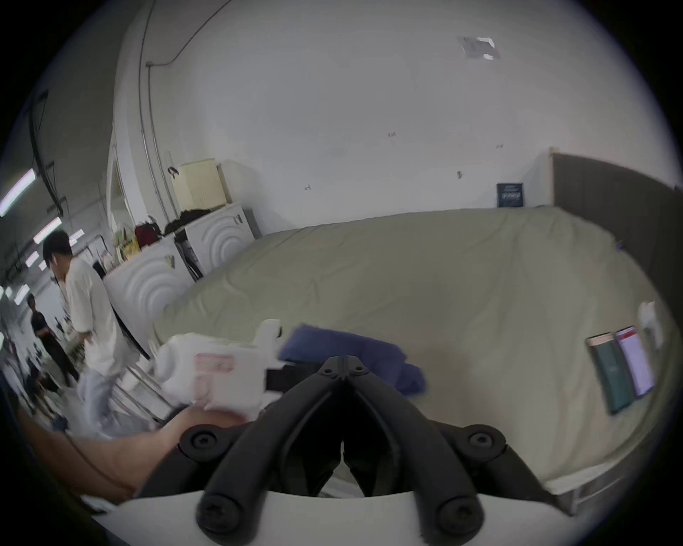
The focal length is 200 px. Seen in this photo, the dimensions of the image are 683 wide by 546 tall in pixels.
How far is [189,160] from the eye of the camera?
161.6 centimetres

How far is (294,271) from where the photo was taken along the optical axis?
2.441 feet

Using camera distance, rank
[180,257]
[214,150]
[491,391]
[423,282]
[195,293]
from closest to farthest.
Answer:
1. [491,391]
2. [423,282]
3. [195,293]
4. [180,257]
5. [214,150]

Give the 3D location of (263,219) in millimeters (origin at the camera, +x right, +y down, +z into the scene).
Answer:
(-677, -471, 1635)

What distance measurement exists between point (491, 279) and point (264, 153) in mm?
1594

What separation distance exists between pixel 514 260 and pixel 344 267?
521 mm

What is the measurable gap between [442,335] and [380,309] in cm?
15.1

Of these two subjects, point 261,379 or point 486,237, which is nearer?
point 261,379

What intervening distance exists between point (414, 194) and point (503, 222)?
567mm

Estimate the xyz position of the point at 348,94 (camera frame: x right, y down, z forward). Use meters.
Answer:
(0.038, -1.055, 0.885)

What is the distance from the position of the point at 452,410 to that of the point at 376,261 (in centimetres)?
48.8

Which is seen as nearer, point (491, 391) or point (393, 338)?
point (491, 391)

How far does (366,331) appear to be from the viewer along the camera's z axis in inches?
15.45

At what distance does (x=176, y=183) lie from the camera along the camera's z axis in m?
1.209

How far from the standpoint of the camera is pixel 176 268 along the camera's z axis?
0.992m

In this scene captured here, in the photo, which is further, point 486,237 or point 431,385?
point 486,237

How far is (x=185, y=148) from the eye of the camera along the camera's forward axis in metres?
1.540

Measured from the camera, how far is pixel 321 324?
1.476 ft

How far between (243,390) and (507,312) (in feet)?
1.469

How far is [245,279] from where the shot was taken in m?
0.818

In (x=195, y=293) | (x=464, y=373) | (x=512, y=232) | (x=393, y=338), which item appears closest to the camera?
(x=464, y=373)

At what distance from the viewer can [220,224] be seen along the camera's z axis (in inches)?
51.03

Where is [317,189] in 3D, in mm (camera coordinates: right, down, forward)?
(-165, -574, 1305)
